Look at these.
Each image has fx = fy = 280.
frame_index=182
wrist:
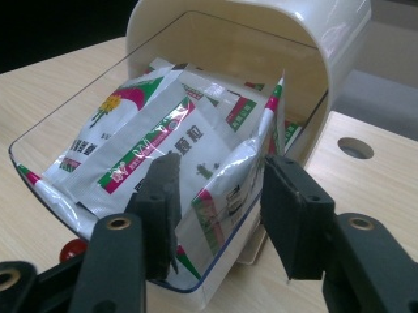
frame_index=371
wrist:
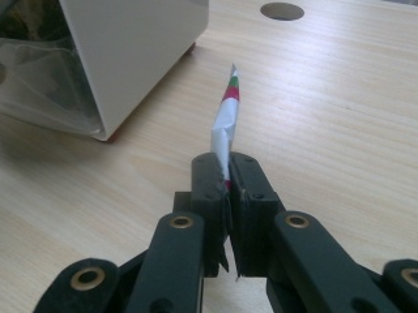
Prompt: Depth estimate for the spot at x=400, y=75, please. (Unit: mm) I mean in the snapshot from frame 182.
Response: Roughly 1316 millimeters

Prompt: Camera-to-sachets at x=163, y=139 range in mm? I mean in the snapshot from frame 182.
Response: Roughly 126 millimeters

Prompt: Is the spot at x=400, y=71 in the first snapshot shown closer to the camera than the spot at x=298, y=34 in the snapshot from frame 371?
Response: No

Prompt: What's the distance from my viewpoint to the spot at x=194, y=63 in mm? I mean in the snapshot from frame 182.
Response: Roughly 233 millimeters

